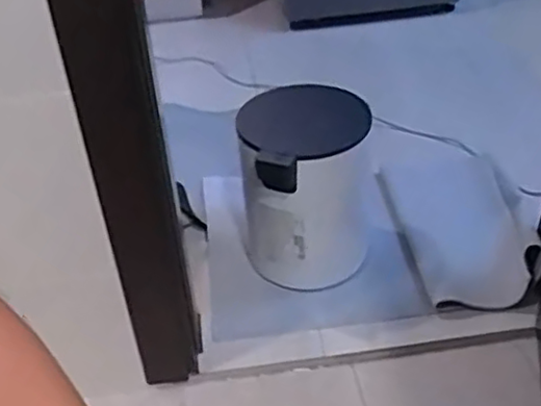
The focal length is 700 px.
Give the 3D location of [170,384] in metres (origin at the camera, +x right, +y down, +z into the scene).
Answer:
(-0.173, 0.313, 1.195)

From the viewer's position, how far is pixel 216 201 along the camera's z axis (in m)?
1.600

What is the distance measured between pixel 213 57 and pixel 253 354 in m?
1.197

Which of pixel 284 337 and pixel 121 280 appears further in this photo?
pixel 284 337

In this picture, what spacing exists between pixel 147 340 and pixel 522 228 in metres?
0.763

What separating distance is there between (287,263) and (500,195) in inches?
20.51

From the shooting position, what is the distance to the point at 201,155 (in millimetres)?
1709

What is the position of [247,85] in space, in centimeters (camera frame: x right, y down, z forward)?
(-6.8, -33.8, 206.0)

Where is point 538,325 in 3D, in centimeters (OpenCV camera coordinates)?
(49.2, 22.5, 129.6)

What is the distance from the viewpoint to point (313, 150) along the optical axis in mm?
1174

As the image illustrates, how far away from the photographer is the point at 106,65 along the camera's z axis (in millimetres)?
850

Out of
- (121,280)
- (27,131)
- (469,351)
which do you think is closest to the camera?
(27,131)

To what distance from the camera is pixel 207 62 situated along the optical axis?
216.6cm

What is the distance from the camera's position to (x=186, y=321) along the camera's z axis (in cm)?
112.0

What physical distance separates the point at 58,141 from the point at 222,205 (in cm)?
69.9

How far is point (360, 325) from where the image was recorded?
1296 millimetres

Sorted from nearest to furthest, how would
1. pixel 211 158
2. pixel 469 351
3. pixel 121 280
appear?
pixel 121 280 < pixel 469 351 < pixel 211 158

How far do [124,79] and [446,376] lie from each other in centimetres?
75.5

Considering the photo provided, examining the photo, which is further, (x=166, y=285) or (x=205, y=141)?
(x=205, y=141)

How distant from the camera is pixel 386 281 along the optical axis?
1360 mm

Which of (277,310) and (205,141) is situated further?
(205,141)

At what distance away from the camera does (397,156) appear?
1689 millimetres
